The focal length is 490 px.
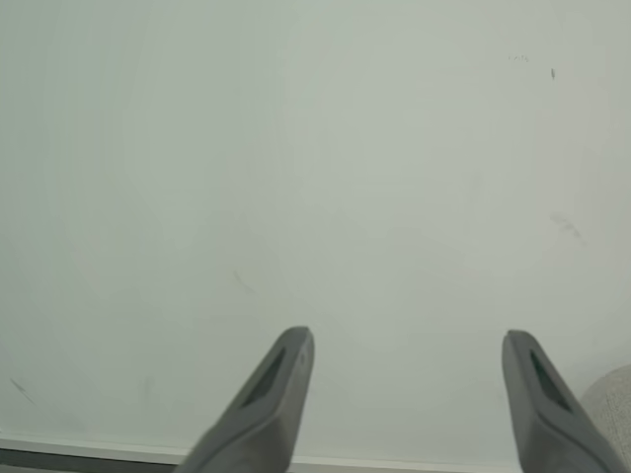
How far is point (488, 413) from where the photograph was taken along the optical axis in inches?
23.92

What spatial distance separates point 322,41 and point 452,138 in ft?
0.57

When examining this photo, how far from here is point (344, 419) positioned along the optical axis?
68.6 centimetres

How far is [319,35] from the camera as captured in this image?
21.30 inches

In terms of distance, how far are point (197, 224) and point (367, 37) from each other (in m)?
0.32

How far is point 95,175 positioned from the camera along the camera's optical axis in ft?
2.27

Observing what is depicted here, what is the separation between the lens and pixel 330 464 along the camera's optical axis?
28.10 inches

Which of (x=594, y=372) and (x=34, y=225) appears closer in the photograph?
(x=594, y=372)

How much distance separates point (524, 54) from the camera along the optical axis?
1.555ft

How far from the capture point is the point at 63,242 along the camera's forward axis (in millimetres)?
742

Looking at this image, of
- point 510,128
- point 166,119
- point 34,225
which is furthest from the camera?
point 34,225

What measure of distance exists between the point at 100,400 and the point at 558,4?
846mm

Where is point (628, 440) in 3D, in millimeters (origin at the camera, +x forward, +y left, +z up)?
(317, -235, -156)

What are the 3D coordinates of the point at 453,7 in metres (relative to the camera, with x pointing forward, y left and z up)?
(0.486, -0.139, 0.234)

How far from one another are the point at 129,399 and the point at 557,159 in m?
0.72

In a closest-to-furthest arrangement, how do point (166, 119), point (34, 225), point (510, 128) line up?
point (510, 128)
point (166, 119)
point (34, 225)

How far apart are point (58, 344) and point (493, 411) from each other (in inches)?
26.07

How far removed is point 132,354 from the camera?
0.77m

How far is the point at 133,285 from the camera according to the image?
28.63 inches

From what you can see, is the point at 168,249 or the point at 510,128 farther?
the point at 168,249

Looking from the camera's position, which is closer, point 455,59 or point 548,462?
point 548,462

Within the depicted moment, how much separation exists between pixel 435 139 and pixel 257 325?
0.35 meters

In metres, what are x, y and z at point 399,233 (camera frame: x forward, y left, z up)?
(0.575, -0.100, 0.004)
